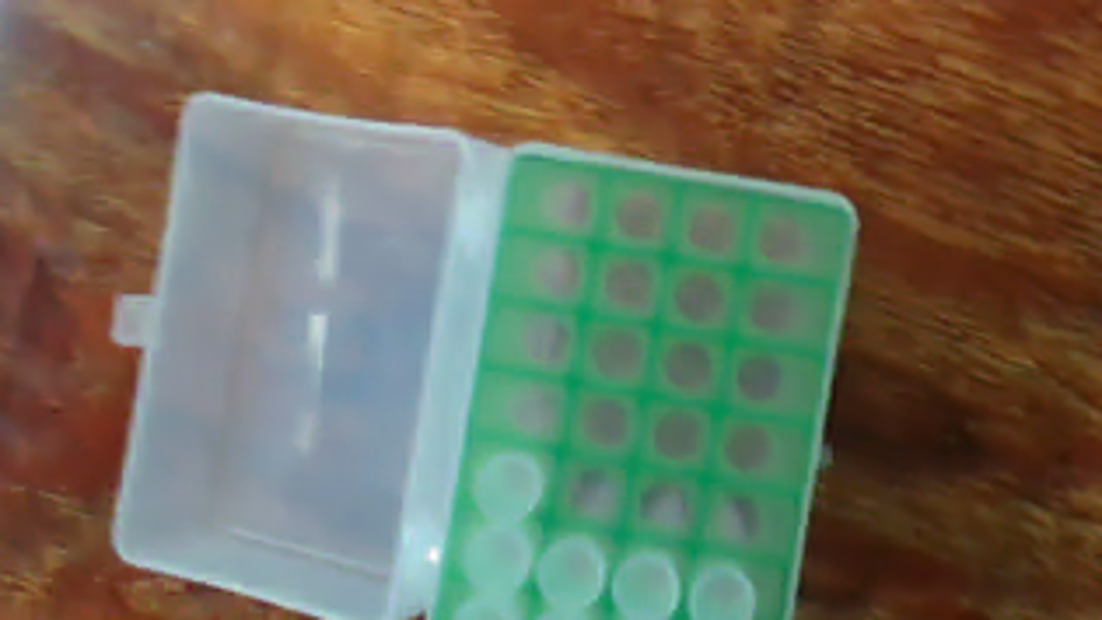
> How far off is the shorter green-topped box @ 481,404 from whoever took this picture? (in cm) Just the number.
37.6
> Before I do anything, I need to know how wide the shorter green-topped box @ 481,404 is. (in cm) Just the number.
11.1
